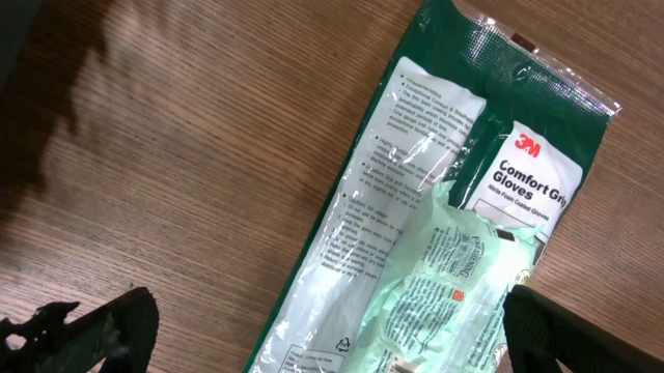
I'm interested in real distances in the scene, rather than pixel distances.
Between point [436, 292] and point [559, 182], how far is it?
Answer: 102 millimeters
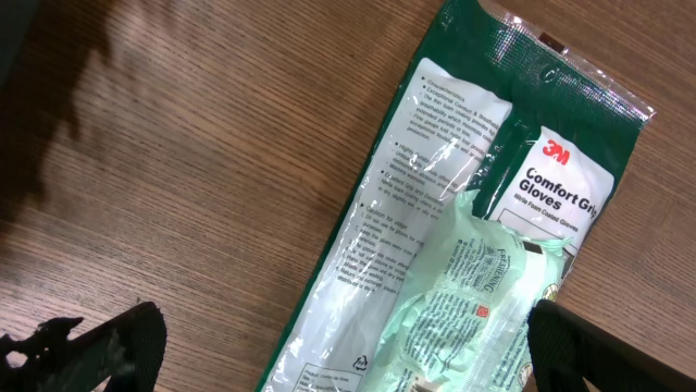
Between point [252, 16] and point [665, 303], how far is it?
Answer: 289 millimeters
